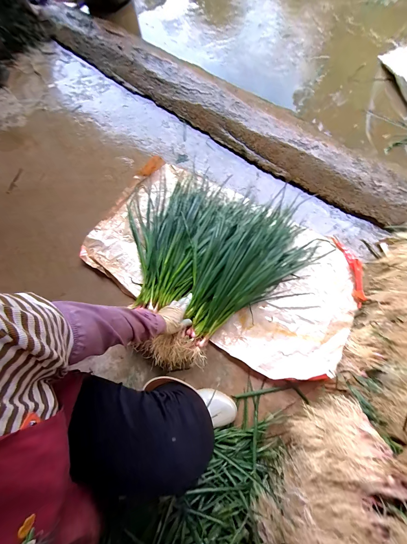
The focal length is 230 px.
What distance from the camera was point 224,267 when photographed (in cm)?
71.9

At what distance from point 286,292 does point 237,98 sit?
85.3 centimetres

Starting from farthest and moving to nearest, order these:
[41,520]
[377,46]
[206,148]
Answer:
[377,46]
[206,148]
[41,520]

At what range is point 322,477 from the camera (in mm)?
449

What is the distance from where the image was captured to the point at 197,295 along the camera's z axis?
713mm

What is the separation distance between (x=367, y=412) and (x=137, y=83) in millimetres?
1507

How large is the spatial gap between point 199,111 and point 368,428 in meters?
1.186

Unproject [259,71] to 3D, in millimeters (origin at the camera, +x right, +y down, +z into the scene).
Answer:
(286, -1029, 1204)

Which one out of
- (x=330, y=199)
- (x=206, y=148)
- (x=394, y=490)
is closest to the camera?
(x=394, y=490)

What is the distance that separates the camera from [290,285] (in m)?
0.799

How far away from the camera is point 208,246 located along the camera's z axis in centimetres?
77.5

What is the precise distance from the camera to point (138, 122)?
41.43 inches

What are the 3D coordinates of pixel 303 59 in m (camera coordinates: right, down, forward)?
(0.502, -1.070, 1.179)

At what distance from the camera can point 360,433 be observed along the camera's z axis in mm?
460

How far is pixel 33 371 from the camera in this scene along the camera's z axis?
0.239 meters

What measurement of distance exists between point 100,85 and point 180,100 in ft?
1.383

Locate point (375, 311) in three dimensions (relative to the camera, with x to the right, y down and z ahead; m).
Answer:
(0.522, 0.120, 0.709)

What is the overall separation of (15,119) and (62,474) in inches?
57.25

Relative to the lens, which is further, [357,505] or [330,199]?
[330,199]

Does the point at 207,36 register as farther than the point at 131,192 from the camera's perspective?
Yes

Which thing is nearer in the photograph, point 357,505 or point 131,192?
point 357,505

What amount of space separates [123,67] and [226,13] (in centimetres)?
77.2

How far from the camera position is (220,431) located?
635 mm
